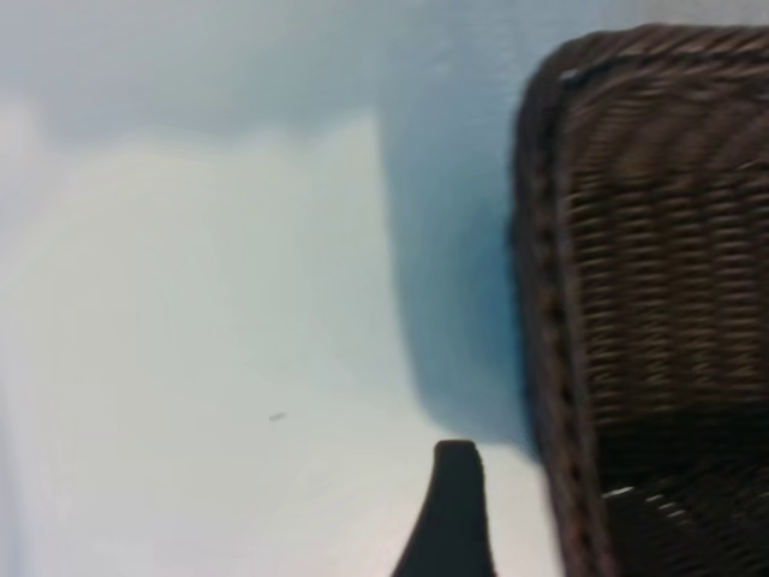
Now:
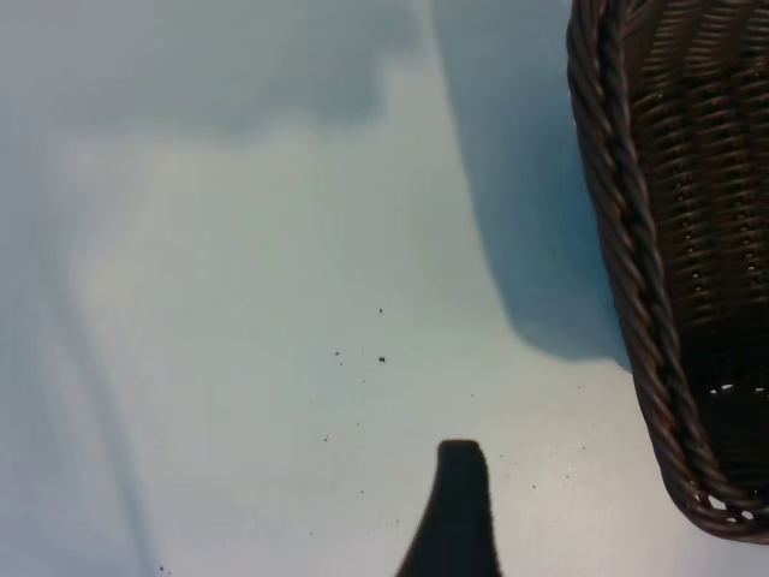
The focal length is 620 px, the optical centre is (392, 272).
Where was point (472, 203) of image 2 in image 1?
[396, 272]
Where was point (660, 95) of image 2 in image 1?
[586, 196]
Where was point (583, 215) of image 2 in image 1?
[503, 300]
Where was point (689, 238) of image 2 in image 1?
[600, 338]
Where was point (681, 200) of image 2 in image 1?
[595, 300]
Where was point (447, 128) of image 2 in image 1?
[381, 191]
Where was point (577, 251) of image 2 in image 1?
[493, 336]
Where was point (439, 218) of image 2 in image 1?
[359, 281]
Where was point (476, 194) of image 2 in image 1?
[401, 263]
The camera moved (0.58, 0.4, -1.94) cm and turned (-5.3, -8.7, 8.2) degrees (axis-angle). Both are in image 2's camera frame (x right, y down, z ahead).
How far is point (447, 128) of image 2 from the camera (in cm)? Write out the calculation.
In image 1: (381, 191)
Lens distortion: small
With the camera's turn undone = (381, 191) rotated by (5.3, 8.7, -8.2) degrees = (460, 127)
Parallax in x = 460 - 447 = 13 px
Pixels from centre = 460 - 392 = 68 px
Depth = (focal length * move right - pixels from centre * move ahead) / parallax = (620 * 0.58 - 68 * (-1.94)) / 13 = (359.6 - (-131.92)) / 13 = 491.52 / 13 = 37.8 cm
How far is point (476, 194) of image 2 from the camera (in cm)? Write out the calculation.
In image 1: (401, 263)
Lens distortion: small
With the camera's turn undone = (401, 263) rotated by (5.3, 8.7, -8.2) degrees = (491, 197)
Parallax in x = 491 - 476 = 15 px
Pixels from centre = 491 - 392 = 99 px
Depth = (focal length * move right - pixels from centre * move ahead) / parallax = (620 * 0.58 - 99 * (-1.94)) / 15 = (359.6 - (-192.06)) / 15 = 551.66 / 15 = 36.8 cm
